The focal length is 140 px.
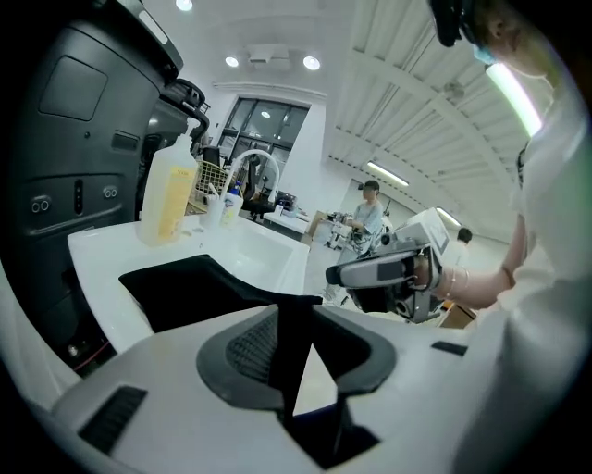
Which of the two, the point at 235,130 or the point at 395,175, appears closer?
the point at 395,175

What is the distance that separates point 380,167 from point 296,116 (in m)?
3.92

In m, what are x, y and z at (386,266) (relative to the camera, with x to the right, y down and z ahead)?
(0.102, 0.033, 0.139)

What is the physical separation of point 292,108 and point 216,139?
3.44m

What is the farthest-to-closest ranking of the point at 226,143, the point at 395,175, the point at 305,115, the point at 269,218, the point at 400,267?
1. the point at 226,143
2. the point at 305,115
3. the point at 395,175
4. the point at 269,218
5. the point at 400,267

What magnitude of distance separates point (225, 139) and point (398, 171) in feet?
21.99

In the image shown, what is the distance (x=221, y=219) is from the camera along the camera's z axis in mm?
538

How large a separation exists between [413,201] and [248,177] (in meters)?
5.97

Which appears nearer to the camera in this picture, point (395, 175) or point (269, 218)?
point (269, 218)

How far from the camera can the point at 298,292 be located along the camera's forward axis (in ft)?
1.19

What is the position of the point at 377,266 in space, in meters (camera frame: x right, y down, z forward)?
(0.091, 0.032, 0.139)

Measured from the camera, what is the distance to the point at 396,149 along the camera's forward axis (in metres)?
2.40

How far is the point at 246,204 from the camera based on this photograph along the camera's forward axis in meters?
2.02

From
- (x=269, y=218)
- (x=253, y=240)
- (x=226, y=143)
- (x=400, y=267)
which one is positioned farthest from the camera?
(x=226, y=143)

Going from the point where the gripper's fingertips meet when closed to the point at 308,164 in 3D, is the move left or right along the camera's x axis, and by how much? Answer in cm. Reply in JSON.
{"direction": "right", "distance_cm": 47.1}

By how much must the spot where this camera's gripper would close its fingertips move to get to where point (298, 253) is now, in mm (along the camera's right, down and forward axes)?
(7, 22, 526)

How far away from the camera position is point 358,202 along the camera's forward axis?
16.054 feet

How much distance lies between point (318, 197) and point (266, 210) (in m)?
3.35

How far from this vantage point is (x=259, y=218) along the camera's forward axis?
7.354 feet

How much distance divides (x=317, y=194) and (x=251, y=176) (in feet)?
11.20

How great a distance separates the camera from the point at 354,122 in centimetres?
224.8

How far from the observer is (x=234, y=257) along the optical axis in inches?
25.24

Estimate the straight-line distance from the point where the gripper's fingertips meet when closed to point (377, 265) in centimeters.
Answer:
9.1

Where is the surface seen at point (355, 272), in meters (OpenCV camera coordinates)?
(0.065, 0.039, 0.141)

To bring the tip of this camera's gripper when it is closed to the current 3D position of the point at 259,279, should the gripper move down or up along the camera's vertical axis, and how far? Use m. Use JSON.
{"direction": "down", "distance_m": 0.132}

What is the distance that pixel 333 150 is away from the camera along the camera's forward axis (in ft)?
12.82

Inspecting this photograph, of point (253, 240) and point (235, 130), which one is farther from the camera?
point (235, 130)
